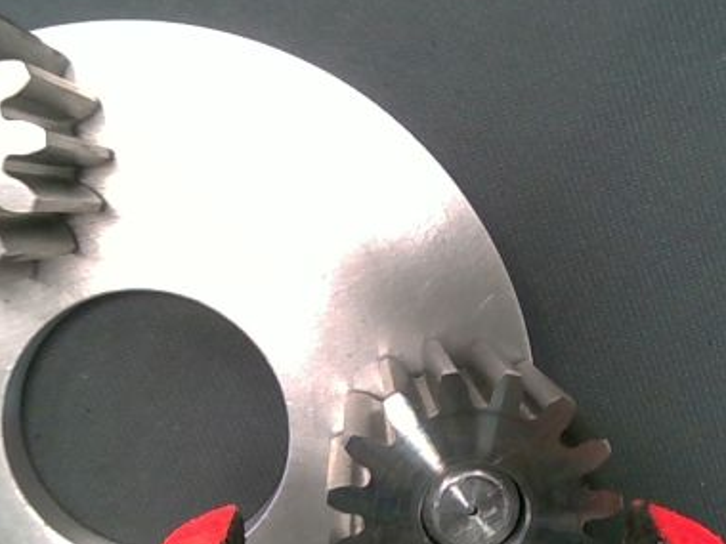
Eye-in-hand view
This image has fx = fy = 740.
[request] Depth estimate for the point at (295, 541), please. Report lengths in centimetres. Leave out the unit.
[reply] 12.8
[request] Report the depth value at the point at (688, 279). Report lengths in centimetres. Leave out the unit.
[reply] 13.3
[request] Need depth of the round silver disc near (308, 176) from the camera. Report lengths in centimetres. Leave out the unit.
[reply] 12.4
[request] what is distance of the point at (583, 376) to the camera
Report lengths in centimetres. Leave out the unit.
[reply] 13.3
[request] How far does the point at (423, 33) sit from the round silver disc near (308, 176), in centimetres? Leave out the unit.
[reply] 3.2
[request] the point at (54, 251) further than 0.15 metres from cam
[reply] Nope
